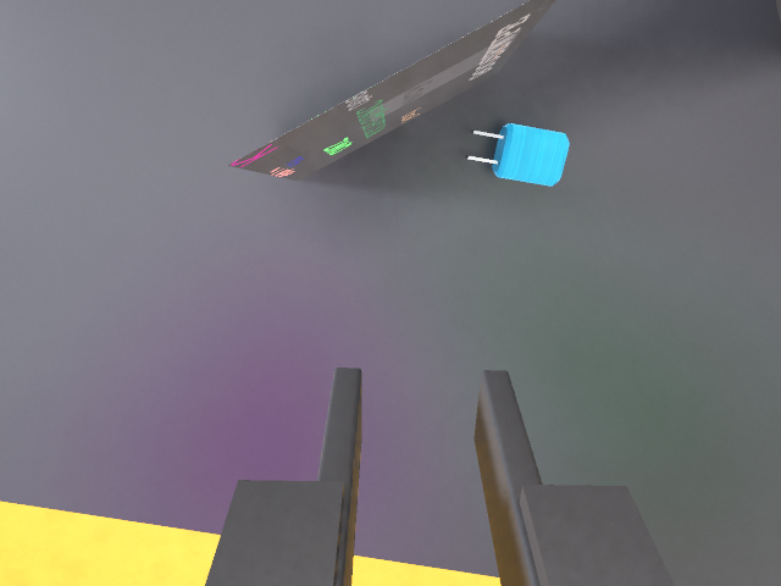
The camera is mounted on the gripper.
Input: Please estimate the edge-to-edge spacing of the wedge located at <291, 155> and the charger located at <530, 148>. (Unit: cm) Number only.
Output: 1.9
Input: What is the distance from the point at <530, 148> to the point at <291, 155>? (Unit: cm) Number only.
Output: 13.0
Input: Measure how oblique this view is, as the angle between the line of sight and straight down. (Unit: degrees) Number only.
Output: 19
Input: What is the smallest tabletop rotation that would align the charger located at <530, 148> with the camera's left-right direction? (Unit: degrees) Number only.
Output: 10
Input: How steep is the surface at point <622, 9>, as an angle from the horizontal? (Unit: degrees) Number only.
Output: 0
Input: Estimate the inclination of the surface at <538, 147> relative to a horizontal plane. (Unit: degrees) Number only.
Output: 2
